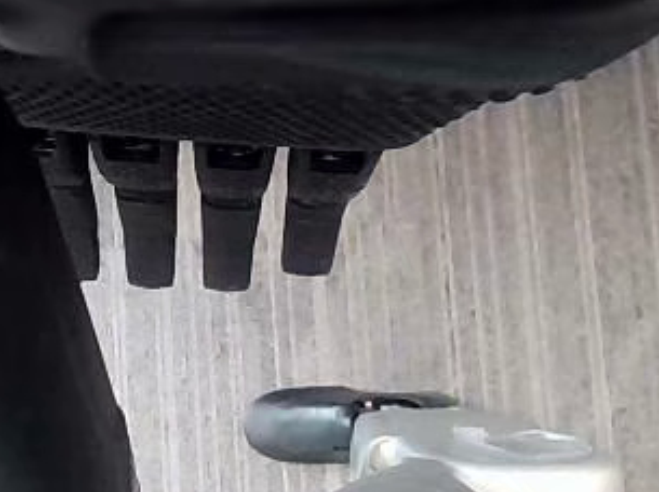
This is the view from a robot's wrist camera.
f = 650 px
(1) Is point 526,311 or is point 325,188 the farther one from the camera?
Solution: point 526,311
